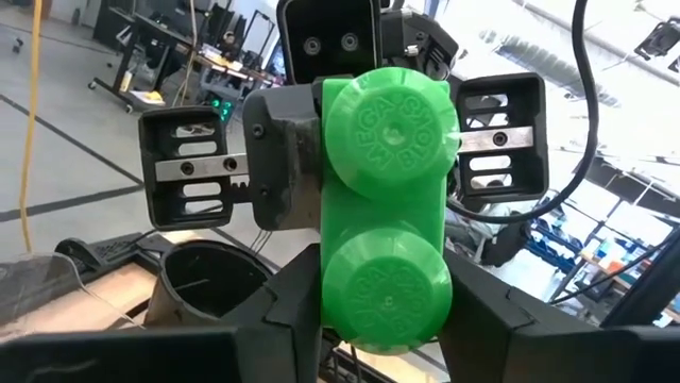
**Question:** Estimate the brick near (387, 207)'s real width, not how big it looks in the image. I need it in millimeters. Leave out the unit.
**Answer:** 29

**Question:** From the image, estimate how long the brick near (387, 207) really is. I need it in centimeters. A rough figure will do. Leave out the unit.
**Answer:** 6

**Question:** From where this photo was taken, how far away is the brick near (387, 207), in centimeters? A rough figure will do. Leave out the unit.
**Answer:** 8

